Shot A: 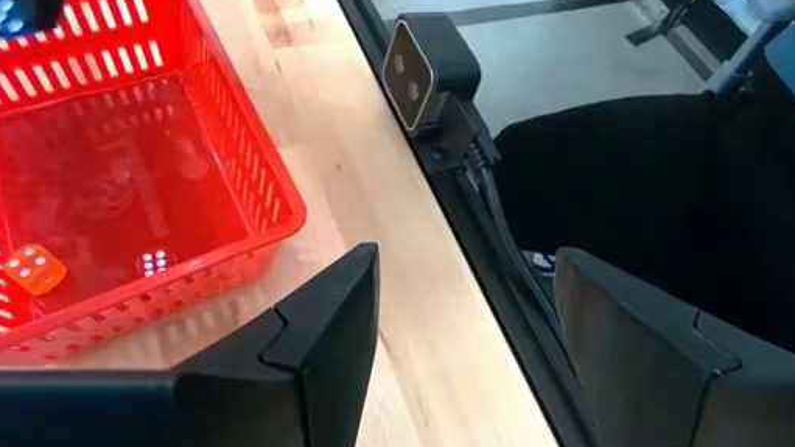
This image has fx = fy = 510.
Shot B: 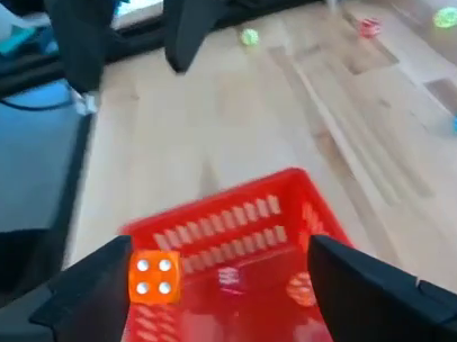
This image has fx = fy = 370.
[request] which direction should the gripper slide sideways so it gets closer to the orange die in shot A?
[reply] left
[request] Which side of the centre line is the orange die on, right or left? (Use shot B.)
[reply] left
